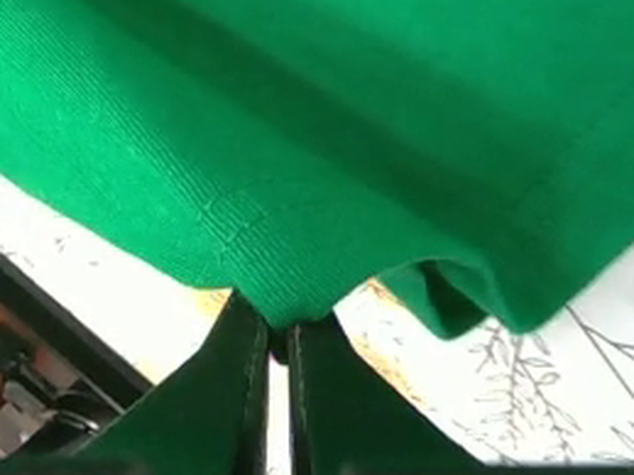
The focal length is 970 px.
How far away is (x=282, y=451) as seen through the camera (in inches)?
3.24

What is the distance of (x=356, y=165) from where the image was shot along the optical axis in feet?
0.589

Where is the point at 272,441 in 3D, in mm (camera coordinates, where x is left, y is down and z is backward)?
(4, 18, -86)

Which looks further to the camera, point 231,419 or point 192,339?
point 192,339

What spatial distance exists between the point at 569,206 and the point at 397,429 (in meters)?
0.091

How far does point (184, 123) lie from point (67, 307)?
15.5cm

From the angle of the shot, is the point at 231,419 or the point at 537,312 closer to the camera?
the point at 231,419

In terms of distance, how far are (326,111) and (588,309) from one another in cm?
6.2

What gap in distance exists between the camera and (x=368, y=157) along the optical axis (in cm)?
17.9

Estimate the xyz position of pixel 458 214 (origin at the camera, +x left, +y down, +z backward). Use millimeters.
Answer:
(-25, -4, -174)

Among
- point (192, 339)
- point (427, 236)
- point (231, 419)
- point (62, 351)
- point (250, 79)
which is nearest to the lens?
point (231, 419)

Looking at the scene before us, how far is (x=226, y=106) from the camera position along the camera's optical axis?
0.572 ft

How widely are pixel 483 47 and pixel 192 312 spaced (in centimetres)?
13.1

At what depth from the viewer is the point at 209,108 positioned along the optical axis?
17.0cm

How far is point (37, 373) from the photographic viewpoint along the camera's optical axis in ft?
1.112

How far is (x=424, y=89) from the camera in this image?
171 mm

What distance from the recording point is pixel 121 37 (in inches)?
7.31

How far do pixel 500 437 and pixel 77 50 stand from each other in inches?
4.90

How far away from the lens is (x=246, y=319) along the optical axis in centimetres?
12.2

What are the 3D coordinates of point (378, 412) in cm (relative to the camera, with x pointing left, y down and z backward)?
(-0.6, 1.6, -9.2)

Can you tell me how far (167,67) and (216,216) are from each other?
0.044 meters

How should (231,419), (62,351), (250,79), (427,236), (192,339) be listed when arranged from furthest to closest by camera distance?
(62,351)
(192,339)
(250,79)
(427,236)
(231,419)

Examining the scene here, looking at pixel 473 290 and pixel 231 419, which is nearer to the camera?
pixel 231 419
